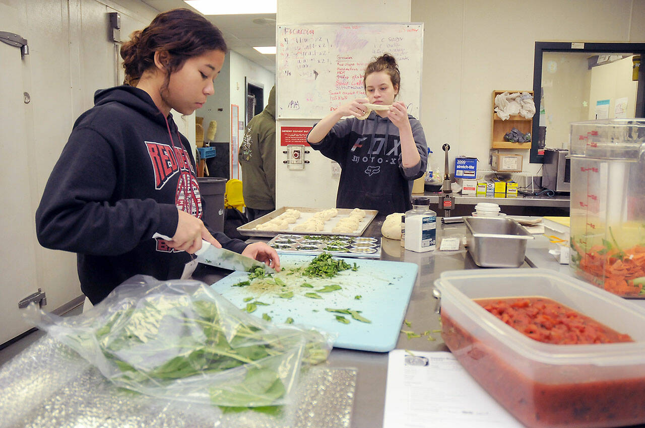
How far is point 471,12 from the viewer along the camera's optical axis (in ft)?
15.2

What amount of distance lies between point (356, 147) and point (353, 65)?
1.52 meters

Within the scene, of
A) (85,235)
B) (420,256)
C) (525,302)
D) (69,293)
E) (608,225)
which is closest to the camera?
(525,302)

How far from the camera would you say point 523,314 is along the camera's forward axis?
34.6 inches

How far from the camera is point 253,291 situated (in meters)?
1.36

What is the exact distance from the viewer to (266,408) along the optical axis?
0.72 metres

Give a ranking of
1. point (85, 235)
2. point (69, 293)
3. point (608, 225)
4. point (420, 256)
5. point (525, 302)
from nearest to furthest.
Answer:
point (525, 302), point (85, 235), point (608, 225), point (420, 256), point (69, 293)

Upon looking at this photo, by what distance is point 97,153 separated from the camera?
120 cm

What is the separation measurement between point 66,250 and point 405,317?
89 centimetres

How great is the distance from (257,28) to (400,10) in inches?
133

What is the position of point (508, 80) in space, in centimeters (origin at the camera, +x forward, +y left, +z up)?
(470, -192, 138)

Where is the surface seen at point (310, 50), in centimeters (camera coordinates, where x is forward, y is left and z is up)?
(413, 11, 149)

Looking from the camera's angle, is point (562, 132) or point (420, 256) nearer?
point (420, 256)

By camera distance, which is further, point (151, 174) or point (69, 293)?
point (69, 293)

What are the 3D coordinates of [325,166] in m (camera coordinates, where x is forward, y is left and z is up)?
(4.30, -0.03, 0.45)

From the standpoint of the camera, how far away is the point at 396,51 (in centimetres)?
407

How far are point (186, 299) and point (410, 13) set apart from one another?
4080 millimetres

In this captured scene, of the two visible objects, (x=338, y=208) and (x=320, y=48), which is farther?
(x=320, y=48)

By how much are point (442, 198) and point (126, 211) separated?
3435 mm

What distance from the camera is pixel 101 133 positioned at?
1231mm

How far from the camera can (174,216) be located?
1206 mm

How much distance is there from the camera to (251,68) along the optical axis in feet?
31.7

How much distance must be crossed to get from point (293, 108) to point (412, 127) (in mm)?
1707
